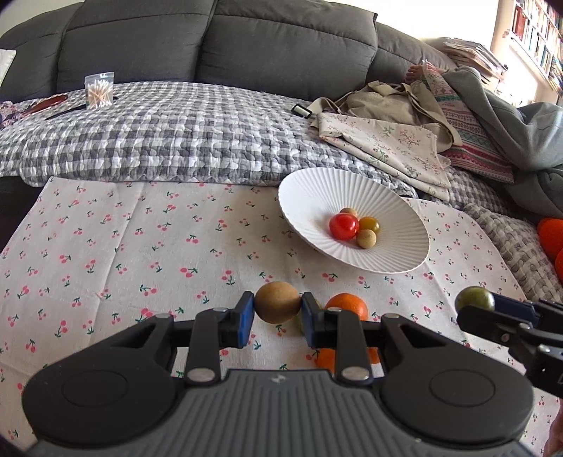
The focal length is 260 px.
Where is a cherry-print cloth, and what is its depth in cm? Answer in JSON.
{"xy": [98, 257], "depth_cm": 24.1}
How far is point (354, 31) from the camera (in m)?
0.69
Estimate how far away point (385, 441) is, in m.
0.04
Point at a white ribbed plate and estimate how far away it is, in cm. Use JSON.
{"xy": [311, 195], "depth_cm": 36.9}
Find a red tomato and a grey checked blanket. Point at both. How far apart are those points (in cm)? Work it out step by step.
Red tomato: at (345, 226), depth ≈ 32.0 cm
Grey checked blanket: at (188, 132), depth ≈ 37.8 cm
Gap in the image plane ≈ 27.3 cm
Depth gap = 37.8 − 32.0 = 5.8 cm
Straight-line distance = √(gap in the image plane² + depth gap²) = √(27.3² + 5.8²) = 27.9 cm
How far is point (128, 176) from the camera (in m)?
0.34
